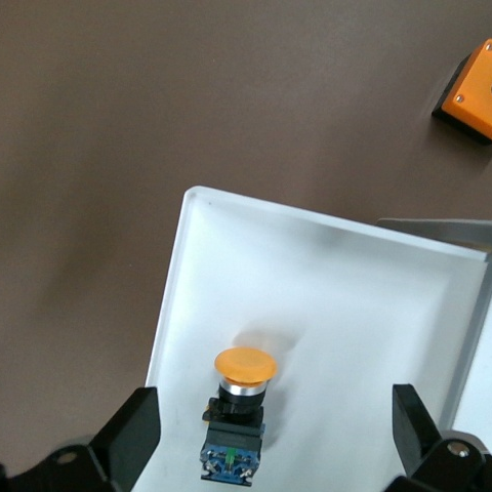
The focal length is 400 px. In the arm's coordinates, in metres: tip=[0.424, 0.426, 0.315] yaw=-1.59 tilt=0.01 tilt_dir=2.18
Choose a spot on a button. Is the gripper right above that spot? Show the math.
Button: pixel (240, 414)
Where the gripper would land: (285, 319)
Error right in the image ≈ -0.027 m
Error up in the image ≈ -0.050 m
Image right, in the arm's axes = (cos(yaw), sin(yaw)) = (cos(-1.59), sin(-1.59)) = (-0.019, -1.000)
Image up, in the arm's axes = (-sin(yaw), cos(yaw)) = (1.000, -0.019)
Move = error right · image right + error up · image up = -0.027 · (-0.019, -1.000) + (-0.050) · (1.000, -0.019) = (-0.049, 0.028) m
New position = tip + move = (0.424, 0.426) + (-0.049, 0.028) = (0.375, 0.454) m
Length of the move = √((-0.049)² + 0.028²) = 0.056 m
Lined up (within 0.02 m)? 0.056 ≥ 0.02, so no
